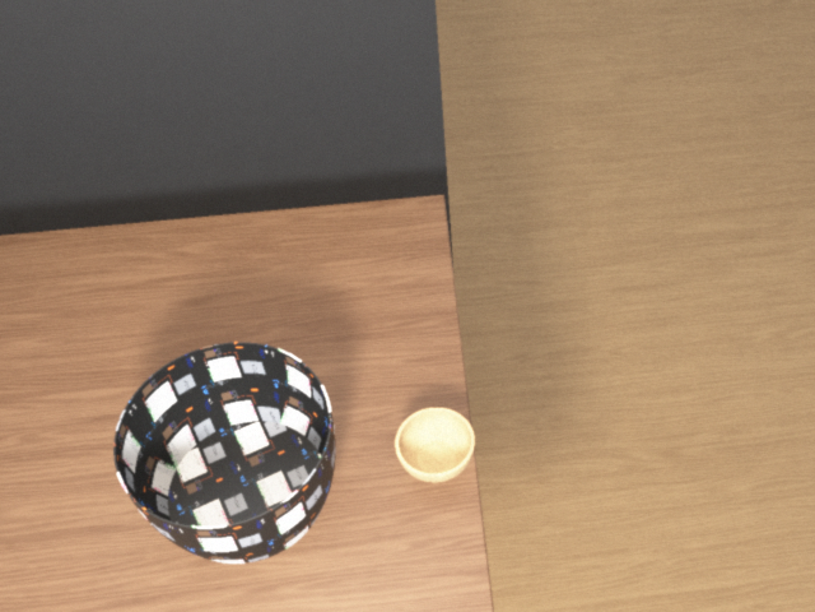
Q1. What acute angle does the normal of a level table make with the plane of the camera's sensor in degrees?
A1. Approx. 52 degrees.

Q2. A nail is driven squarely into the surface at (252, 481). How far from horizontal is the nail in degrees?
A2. Approx. 90 degrees.

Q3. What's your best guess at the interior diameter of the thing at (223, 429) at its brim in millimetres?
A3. Approx. 204 millimeters.

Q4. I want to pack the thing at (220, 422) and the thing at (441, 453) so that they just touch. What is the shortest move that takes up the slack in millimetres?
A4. Approx. 63 millimeters.

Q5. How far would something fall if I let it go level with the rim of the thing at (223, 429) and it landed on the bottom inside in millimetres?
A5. Approx. 119 millimeters.

